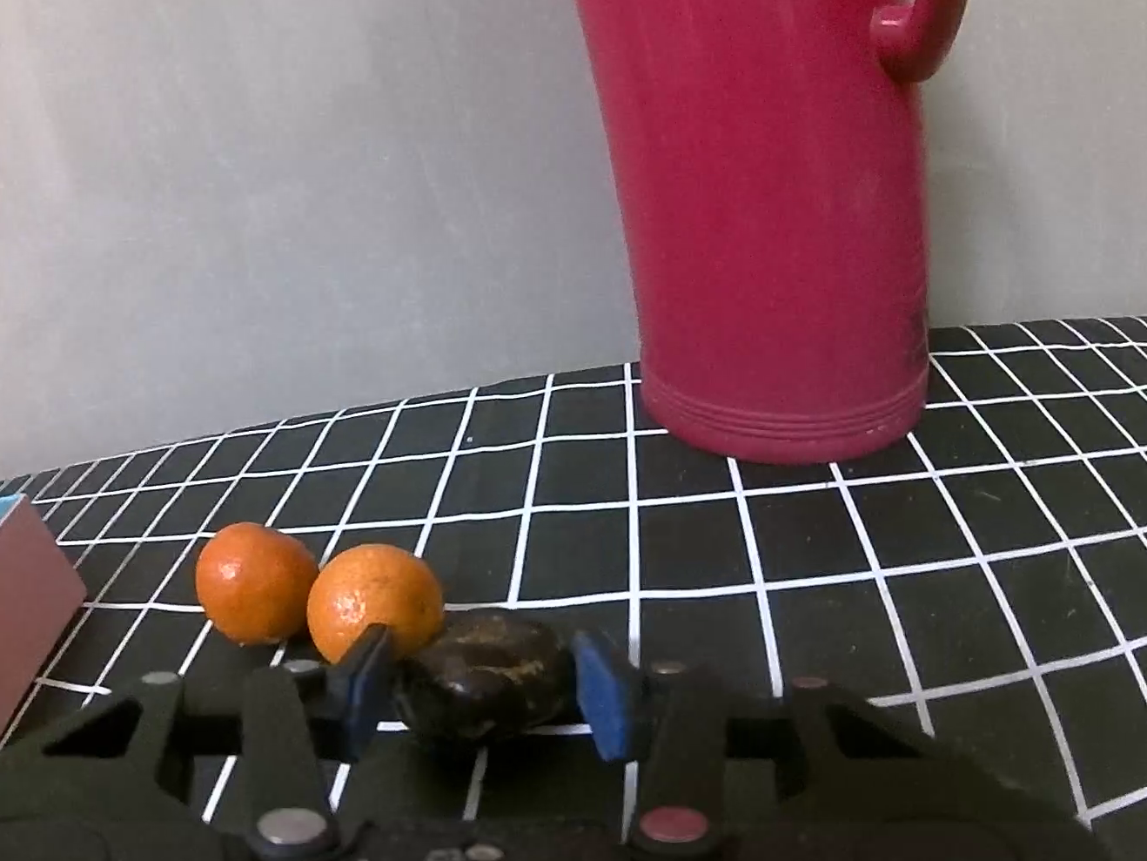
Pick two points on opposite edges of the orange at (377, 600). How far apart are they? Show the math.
Actual size ≈ 3.8 cm
Edges: (308, 607), (442, 594)
Size in pixels = √((442 - 308)² + (607 - 594)²) = 135 px
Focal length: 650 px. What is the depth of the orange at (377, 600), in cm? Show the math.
Distance = focal length × actual size / size in pixels = 650 × 3.8 / 135 = 18.3 cm
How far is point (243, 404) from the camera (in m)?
0.41
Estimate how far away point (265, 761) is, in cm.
6.8
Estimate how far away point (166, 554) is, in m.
0.28
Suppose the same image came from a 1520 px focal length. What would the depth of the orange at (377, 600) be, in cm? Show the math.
Distance = focal length × actual size / size in pixels = 1520 × 3.8 / 135 = 42.8 cm
